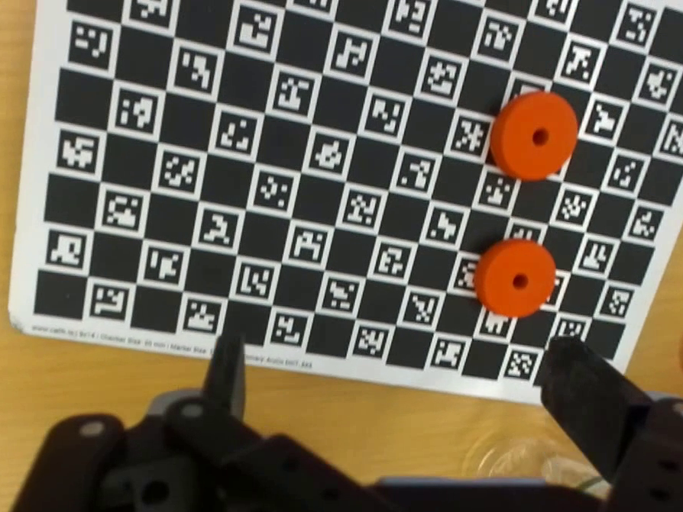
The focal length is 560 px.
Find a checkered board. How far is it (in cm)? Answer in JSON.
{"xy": [270, 199], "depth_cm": 24.0}
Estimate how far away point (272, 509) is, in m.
0.09
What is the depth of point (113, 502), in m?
0.10
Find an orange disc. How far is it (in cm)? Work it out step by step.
Pixel: (535, 127)
Opposite edges: (534, 92), (534, 179)
Span in pixels = 179 - 92 = 87 px
Actual span ≈ 3.6 cm
Depth = focal length × actual span / span in pixels = 560 × 3.6 / 87 = 23.2 cm
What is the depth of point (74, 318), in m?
0.24
